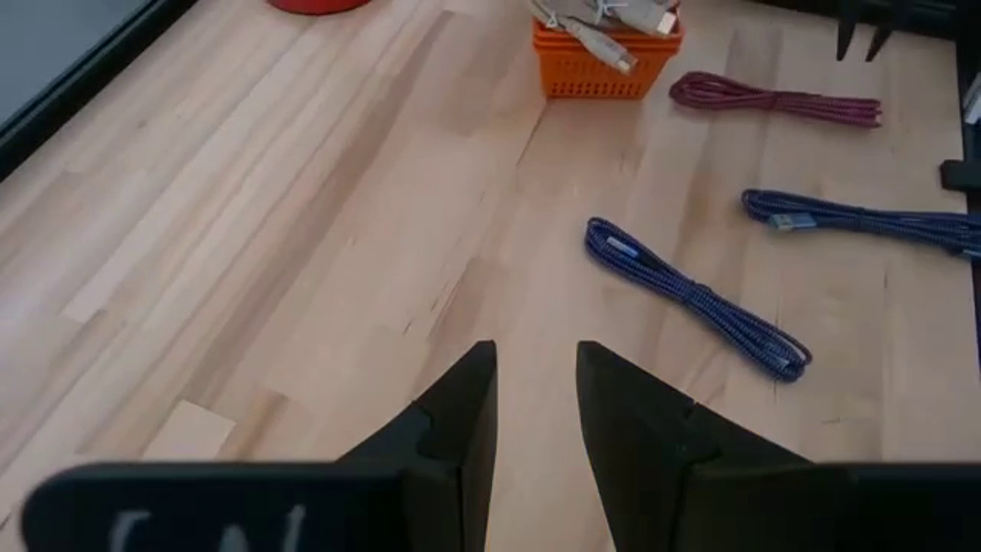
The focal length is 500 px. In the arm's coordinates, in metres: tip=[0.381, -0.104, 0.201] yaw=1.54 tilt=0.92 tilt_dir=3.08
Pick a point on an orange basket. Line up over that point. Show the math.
Orange basket: pixel (577, 75)
Going straight down, the gripper lands at: (502, 506)
Offset right in the image ≈ 0.062 m
Offset up in the image ≈ 0.316 m
Image right, in the arm's axes = (cos(yaw), sin(yaw)) = (cos(1.54), sin(1.54)) = (0.031, 1.000)
Image up, in the arm's axes = (-sin(yaw), cos(yaw)) = (-1.000, 0.031)
Move = offset right × image right + offset up × image up = 0.062 × (0.031, 1.000) + 0.316 × (-1.000, 0.031) = (-0.314, 0.072) m
Goal = tip + move = (0.381, -0.104) + (-0.314, 0.072) = (0.067, -0.032) m
Length of the move = √((-0.314)² + 0.072²) = 0.322 m
Lined up before moving (within 0.02 m)? 0.322 ≥ 0.02, so no
